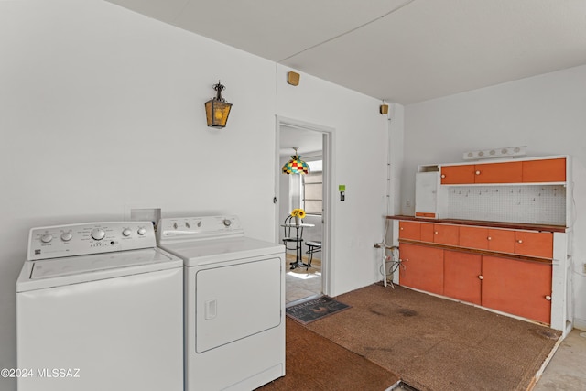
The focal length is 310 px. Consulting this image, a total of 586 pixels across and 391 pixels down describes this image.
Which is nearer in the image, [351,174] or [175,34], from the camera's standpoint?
[175,34]

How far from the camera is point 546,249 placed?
2982 mm

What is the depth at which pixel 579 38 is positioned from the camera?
2.59m

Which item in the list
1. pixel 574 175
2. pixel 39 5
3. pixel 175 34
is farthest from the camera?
pixel 574 175

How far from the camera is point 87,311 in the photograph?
142 centimetres

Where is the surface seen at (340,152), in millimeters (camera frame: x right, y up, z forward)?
(591, 539, 3830)

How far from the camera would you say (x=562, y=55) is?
9.62ft

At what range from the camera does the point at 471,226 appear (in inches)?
139

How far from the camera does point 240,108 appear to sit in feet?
9.40

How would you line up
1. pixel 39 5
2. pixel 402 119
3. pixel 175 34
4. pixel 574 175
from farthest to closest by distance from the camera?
pixel 402 119 → pixel 574 175 → pixel 175 34 → pixel 39 5

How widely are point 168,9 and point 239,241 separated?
1797 mm

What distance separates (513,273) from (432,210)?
3.63 feet

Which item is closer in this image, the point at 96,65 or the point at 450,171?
the point at 96,65

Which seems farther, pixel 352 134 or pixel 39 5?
pixel 352 134

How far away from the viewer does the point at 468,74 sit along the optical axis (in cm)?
341

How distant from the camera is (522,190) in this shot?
3.53 meters

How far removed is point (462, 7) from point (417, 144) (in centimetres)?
252

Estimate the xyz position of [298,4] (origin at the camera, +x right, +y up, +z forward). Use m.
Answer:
(0.04, 1.35, 2.16)

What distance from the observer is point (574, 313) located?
3.16 meters

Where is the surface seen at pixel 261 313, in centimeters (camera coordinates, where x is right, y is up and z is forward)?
(-21, -77, 201)

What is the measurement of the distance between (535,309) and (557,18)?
2.63 m

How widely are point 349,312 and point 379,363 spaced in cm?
96

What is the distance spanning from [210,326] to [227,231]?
2.87 feet
